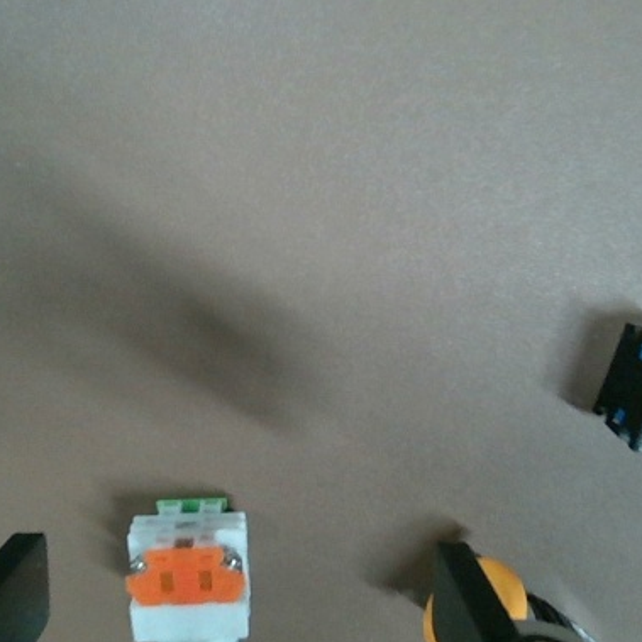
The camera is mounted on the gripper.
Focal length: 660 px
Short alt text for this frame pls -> Wrist-camera view of small parts on a grey-brown surface
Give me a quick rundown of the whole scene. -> A plain grey-brown surface fills most of the view, with soft shadows on it. Along the bottom there's a white block with an orange front and a green top, plus a rounded yellow-orange item partly hidden by a dark gripper finger. A small black part with bits of blue is cut off by the right edge.
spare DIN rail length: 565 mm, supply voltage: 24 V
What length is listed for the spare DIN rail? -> The spare DIN rail is listed as 565 mm long.
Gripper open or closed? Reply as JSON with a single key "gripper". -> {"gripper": "open"}
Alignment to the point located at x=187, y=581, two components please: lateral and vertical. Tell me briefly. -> 1.9 cm to the left and 1.6 cm down.
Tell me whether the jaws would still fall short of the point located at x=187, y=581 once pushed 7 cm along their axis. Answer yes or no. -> No
